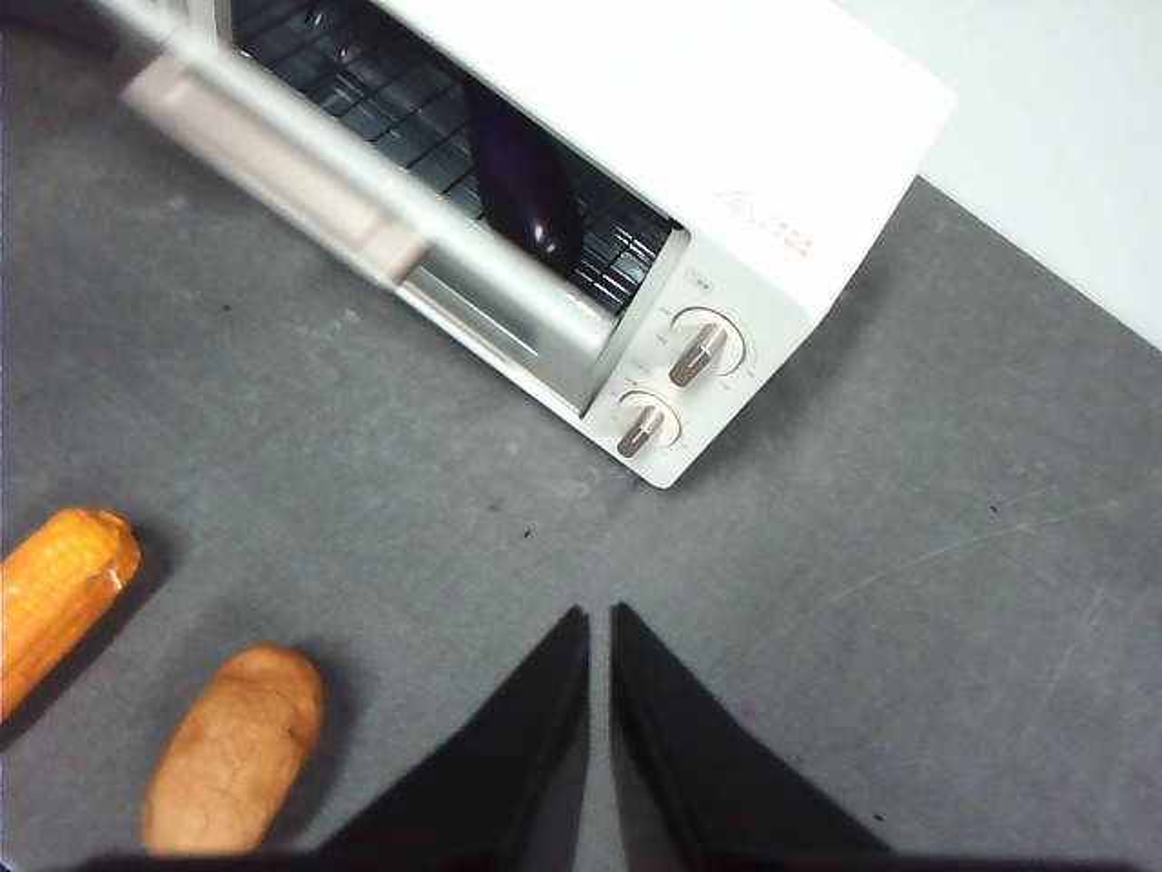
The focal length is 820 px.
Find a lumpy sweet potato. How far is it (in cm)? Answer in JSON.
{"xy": [235, 747], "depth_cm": 31.9}
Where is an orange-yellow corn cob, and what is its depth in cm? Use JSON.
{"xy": [55, 582], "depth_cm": 33.7}
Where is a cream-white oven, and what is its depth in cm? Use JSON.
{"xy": [765, 128], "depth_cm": 37.3}
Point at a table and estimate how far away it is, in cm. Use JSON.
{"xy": [872, 600], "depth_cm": 52.2}
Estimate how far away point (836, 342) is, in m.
0.62
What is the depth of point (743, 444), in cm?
54.8
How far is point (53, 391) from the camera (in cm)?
41.8
